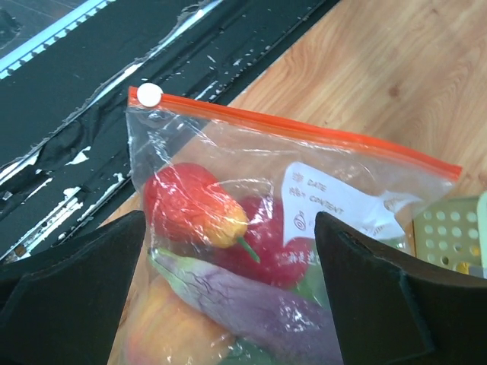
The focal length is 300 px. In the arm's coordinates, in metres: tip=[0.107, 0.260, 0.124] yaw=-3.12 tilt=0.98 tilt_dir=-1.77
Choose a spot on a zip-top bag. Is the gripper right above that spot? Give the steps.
Zip-top bag: at (283, 229)
Where the gripper would land: (211, 216)
Gap right in the image: about 0.042 m
Gap up in the image: about -0.008 m
Image right, in the arm's axes = (cos(yaw), sin(yaw)) = (cos(-3.12), sin(-3.12)) = (-1.000, -0.022)
Image up, in the arm's axes = (-sin(yaw), cos(yaw)) = (0.022, -1.000)
Move = gap right * image right + gap up * image up = 0.042 * (-1.000, -0.022) + (-0.008) * (0.022, -1.000) = (-0.042, 0.007) m
Goal = tip + move = (0.107, 0.260) + (-0.042, 0.007) = (0.065, 0.267) m
Distance to move = sqrt((-0.042)^2 + 0.007^2) = 0.043 m
Lined up (within 0.02 m)? 0.043 >= 0.02, so no
